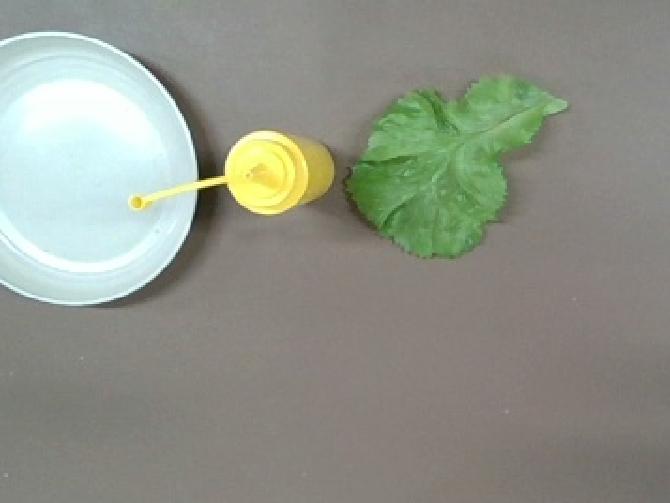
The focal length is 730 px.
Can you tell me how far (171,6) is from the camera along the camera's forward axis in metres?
0.568

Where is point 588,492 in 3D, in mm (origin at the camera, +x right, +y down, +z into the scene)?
(208, 199, 567)

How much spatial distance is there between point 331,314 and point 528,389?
0.169 metres

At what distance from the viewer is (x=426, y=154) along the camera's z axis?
537mm

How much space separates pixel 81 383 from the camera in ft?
2.020

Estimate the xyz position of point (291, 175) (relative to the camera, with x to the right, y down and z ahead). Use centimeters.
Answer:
(-2.3, -4.2, 42.1)

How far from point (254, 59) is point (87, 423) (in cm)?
32.3

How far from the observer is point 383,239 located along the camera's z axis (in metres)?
0.568

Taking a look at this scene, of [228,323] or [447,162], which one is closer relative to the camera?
[447,162]

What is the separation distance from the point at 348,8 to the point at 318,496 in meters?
0.386

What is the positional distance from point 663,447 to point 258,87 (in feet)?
1.407

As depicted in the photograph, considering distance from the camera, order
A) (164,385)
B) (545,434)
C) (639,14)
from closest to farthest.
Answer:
(639,14)
(545,434)
(164,385)

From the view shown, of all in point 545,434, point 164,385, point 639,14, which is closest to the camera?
point 639,14

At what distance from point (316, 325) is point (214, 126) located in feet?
0.559

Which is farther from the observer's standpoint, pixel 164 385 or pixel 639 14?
pixel 164 385

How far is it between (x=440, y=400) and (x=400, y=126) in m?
0.218

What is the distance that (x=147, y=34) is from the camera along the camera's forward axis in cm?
57.3

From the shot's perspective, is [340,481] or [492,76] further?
[340,481]

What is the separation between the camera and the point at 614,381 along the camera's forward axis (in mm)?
553

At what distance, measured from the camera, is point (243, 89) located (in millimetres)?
568

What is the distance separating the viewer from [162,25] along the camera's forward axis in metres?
0.571

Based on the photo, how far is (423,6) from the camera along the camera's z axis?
0.542m

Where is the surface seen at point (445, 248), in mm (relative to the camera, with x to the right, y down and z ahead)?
(85, -2, 553)
